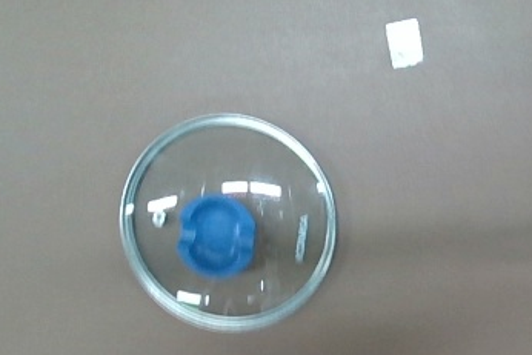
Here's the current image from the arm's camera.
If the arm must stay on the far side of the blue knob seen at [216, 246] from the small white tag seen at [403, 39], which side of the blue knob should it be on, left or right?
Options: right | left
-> left
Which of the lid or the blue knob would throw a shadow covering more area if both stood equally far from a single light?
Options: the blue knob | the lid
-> the lid
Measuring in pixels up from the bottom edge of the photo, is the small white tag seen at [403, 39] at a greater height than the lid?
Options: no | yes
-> yes
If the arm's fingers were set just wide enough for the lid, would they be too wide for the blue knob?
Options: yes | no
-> yes
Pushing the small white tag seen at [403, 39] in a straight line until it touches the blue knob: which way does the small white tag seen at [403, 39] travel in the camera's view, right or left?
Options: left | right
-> left
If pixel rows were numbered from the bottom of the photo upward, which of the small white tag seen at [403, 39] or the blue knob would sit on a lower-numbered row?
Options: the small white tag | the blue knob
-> the blue knob
